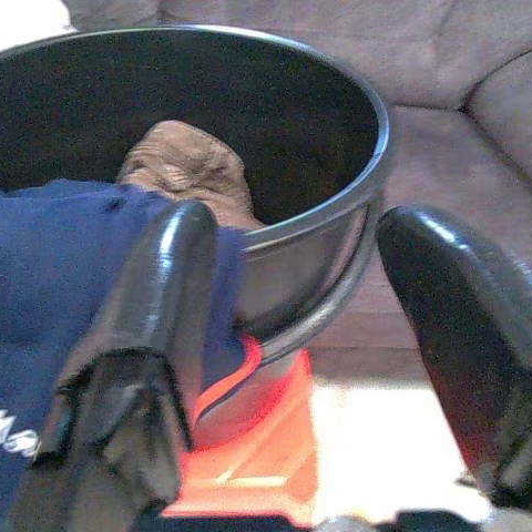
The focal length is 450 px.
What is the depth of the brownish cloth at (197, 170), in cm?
43.6
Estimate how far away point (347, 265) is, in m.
0.245
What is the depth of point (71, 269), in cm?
16.1
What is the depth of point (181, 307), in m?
0.067
